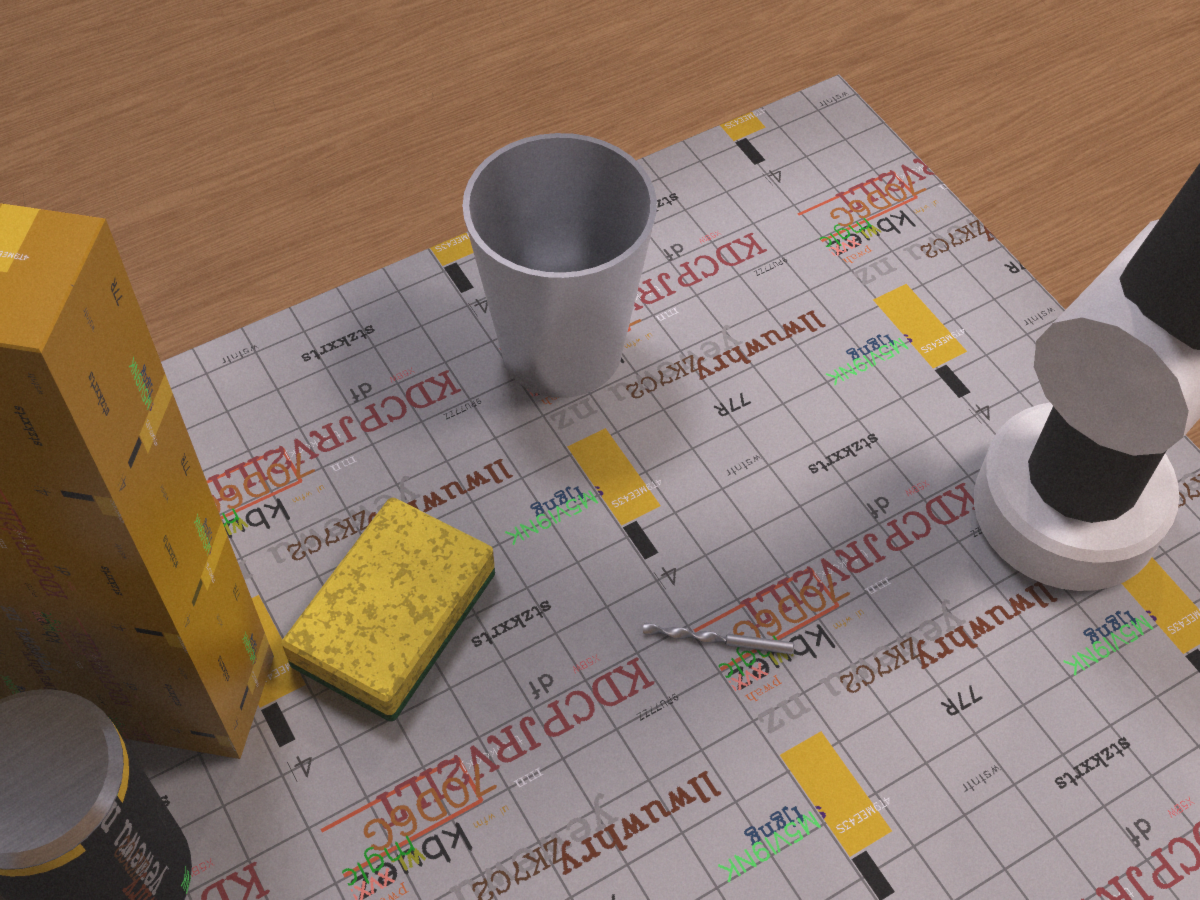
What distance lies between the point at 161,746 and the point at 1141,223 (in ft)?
4.550

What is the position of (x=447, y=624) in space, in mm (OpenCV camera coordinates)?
(-68, 78, 678)

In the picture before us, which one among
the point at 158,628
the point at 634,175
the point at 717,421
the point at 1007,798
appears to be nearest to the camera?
the point at 158,628

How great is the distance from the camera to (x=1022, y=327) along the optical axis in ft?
2.614

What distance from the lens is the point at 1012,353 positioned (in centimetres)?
78.7

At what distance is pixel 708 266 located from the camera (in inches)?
32.18

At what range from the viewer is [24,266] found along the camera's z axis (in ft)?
1.414

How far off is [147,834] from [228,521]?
0.195m

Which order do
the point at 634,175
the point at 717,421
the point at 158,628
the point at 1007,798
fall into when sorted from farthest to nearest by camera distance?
the point at 717,421, the point at 634,175, the point at 1007,798, the point at 158,628

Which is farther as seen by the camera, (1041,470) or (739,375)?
(739,375)

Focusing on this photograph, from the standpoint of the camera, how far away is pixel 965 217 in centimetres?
83.9

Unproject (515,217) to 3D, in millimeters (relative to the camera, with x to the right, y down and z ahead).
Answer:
(-42, -114, 743)

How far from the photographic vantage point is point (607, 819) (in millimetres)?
647

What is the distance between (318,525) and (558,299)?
16.1 cm

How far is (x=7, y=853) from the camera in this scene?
1.679ft

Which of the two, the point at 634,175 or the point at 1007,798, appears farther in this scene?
the point at 634,175

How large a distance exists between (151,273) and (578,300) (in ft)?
3.598

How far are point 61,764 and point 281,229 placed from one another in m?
1.237

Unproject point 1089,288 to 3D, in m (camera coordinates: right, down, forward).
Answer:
(0.197, -0.065, 0.607)

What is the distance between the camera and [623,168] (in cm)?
71.5

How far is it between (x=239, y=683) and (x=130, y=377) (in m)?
0.203

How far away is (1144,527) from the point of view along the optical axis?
0.689 m
